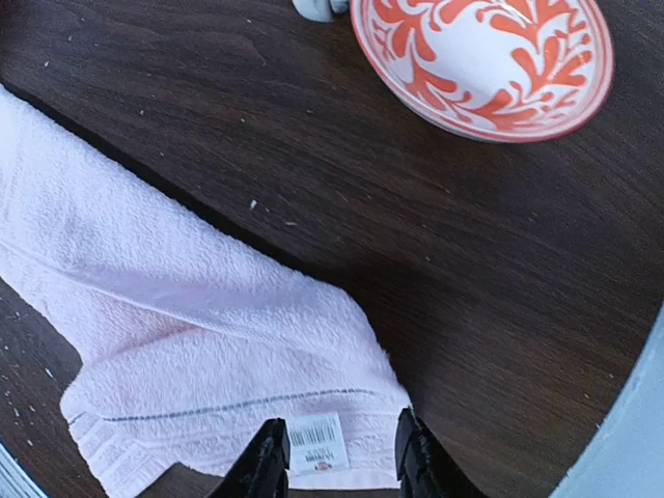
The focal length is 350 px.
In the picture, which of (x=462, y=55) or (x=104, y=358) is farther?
(x=104, y=358)

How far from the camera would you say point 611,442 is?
0.505 feet

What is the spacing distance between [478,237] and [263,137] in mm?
126

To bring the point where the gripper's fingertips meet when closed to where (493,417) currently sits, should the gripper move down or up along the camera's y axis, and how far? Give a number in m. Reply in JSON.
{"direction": "down", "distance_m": 0.040}

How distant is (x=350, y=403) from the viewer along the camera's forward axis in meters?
0.171

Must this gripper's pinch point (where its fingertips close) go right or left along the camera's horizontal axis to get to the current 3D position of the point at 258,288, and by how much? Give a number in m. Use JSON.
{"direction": "left", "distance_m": 0.042}

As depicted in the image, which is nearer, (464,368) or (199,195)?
(464,368)

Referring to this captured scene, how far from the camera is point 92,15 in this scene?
0.208 meters

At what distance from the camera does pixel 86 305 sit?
0.191 metres

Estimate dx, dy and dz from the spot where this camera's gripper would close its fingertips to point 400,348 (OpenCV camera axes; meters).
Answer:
(0.031, -0.003, 0.082)

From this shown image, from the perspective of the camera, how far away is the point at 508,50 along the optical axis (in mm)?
149

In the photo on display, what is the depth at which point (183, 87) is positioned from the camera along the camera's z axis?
0.192 metres

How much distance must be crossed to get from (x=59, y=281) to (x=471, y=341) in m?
0.267

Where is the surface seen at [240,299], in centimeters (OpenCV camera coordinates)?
(-5.1, 2.7, 17.8)

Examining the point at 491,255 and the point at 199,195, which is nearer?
the point at 491,255

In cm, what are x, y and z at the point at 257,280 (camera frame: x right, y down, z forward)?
(-4.1, 1.8, 18.0)

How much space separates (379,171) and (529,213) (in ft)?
0.271

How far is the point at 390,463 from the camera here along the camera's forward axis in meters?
0.169

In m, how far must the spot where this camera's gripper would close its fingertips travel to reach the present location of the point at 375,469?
0.107

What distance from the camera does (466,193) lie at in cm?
17.0

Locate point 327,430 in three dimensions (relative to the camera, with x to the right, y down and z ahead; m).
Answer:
(-0.005, 0.099, 0.173)

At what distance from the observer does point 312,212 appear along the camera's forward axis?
18.0 centimetres

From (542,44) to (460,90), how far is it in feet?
0.175

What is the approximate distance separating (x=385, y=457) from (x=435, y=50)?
21.9 centimetres

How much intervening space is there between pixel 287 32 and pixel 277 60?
2.1 centimetres
